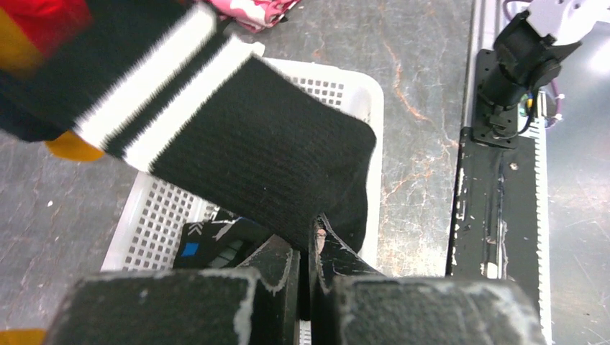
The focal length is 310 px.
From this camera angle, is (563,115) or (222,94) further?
(563,115)

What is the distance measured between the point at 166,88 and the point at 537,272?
48.8cm

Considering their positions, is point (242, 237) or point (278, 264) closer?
point (278, 264)

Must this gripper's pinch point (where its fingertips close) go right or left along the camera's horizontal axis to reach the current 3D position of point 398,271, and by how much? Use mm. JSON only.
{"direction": "right", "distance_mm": 119}

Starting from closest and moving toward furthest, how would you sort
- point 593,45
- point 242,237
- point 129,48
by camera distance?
point 129,48 < point 242,237 < point 593,45

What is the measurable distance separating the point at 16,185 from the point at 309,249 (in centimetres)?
54.8

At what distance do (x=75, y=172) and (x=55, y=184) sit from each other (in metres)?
0.029

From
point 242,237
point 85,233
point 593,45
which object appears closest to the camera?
point 242,237

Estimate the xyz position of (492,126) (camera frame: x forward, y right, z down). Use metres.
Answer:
(0.486, 0.287, -0.073)

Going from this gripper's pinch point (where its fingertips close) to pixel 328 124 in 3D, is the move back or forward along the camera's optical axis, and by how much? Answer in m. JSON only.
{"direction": "back", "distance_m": 0.021}

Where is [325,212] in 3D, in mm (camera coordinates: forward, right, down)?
(126, 6, 16)

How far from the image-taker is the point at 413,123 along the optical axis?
50.2cm

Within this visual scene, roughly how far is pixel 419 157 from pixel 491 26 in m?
0.342

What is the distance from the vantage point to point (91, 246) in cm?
41.1

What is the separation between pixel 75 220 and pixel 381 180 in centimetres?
43.4

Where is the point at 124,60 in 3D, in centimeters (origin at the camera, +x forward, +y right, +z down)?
(10.8, -6.5, -4.0)

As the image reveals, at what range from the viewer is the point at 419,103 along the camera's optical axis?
0.519 m

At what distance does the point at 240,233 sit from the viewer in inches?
14.89

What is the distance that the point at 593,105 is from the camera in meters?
0.521

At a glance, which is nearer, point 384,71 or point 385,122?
point 385,122

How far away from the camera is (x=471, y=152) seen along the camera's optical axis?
0.481m

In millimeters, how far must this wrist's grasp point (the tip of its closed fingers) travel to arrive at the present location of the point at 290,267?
70

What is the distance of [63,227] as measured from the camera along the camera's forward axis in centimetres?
42.0

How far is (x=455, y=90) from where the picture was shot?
532 mm

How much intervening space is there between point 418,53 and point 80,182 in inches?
23.22

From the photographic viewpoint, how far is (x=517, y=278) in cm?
40.3

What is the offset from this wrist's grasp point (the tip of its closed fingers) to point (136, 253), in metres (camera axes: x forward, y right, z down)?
(0.179, -0.182, 0.066)
